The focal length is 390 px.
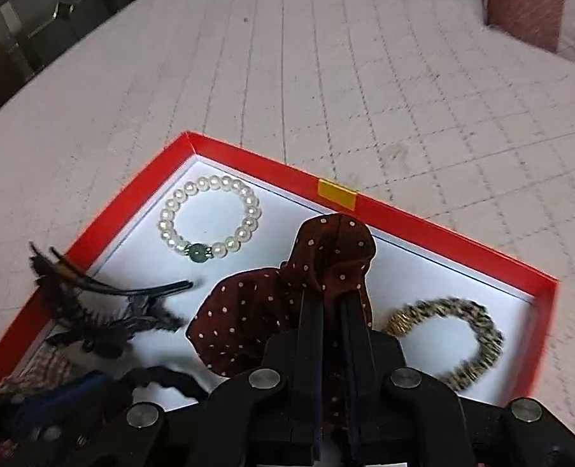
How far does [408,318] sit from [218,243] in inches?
4.71

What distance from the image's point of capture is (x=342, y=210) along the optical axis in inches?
8.89

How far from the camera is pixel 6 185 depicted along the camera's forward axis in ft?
1.113

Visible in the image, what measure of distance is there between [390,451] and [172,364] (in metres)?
0.158

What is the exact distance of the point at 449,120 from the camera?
271 mm

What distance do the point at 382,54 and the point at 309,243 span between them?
280 millimetres

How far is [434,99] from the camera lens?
0.943 ft

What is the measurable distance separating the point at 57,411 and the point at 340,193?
181mm

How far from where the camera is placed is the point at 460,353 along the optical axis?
0.174m

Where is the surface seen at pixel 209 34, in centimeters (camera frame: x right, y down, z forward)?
(-9.5, -22.9, 40.7)

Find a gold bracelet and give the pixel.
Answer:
(458, 339)

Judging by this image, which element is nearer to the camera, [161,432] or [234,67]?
[161,432]

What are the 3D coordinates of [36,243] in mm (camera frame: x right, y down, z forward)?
(-211, 13, 279)

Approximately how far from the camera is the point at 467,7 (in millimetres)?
367

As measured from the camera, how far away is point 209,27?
417 millimetres

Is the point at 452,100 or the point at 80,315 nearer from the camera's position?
the point at 80,315

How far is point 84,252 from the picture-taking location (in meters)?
0.234

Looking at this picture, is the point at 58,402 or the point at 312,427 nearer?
the point at 312,427

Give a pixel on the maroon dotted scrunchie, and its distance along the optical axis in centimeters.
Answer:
[261, 320], 13.3 centimeters
